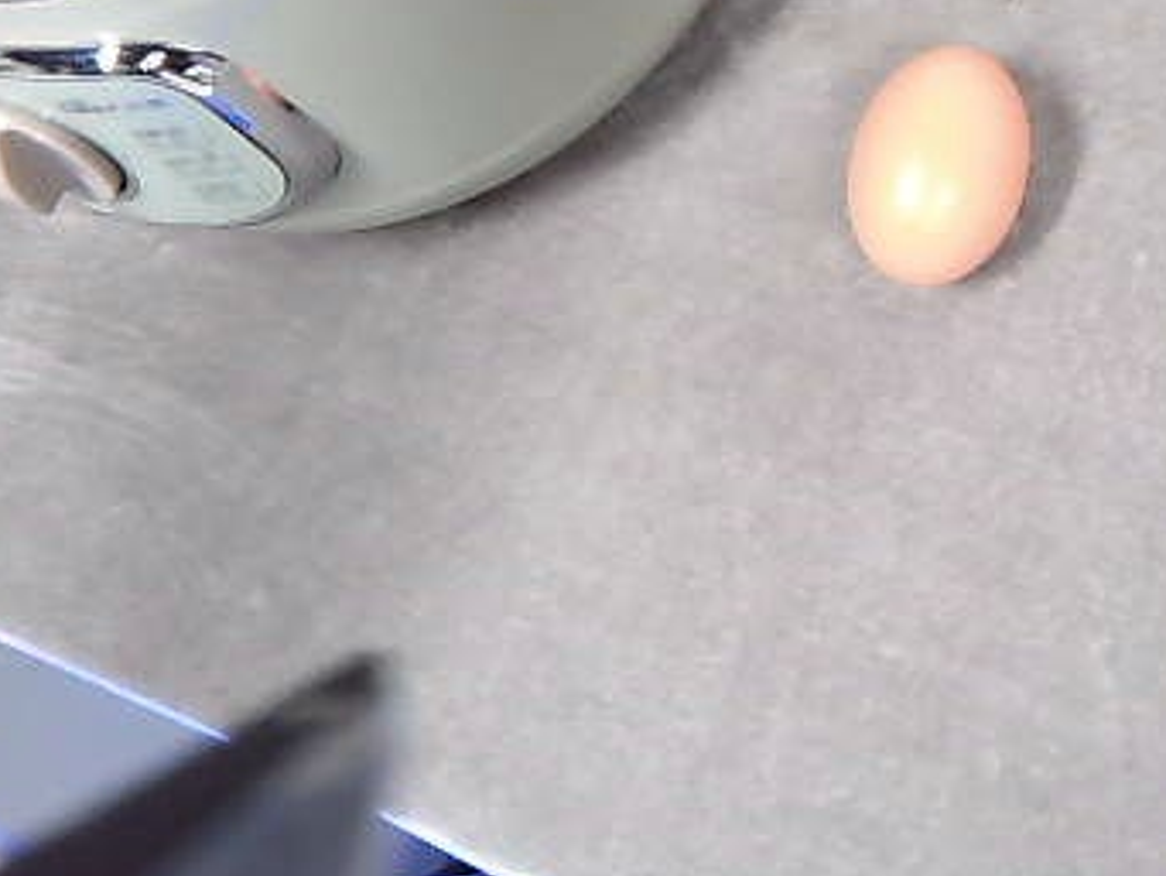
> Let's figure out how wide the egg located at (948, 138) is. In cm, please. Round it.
4cm
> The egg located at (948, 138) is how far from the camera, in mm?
359mm
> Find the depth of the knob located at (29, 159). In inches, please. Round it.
14in
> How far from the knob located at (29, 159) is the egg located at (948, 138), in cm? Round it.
21cm
